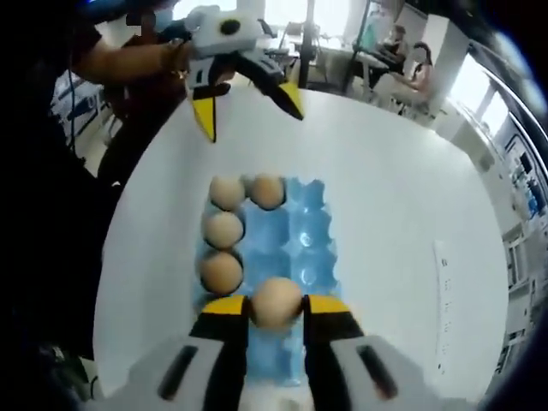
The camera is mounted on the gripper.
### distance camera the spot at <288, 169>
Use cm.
23.4 centimeters

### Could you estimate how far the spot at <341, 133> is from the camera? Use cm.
27.5 centimeters

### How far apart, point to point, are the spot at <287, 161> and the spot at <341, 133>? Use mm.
123 millimeters

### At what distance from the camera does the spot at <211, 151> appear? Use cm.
23.4 centimeters

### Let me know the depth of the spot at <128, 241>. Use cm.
17.8 centimeters

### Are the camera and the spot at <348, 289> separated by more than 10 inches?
No

